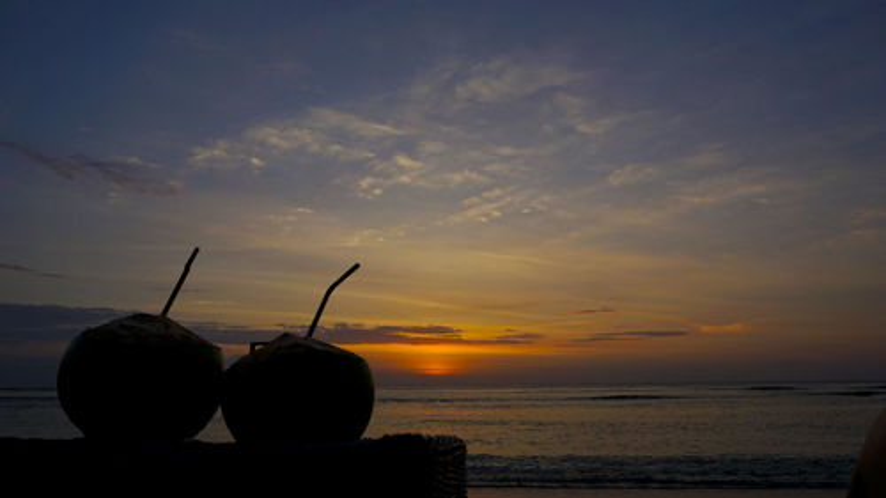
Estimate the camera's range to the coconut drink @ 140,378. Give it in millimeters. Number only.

912

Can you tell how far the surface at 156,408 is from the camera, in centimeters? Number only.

91.8

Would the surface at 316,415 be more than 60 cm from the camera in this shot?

yes

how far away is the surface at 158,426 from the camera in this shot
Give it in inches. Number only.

36.2

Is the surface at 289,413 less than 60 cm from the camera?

no

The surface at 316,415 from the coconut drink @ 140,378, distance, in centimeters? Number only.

19.2

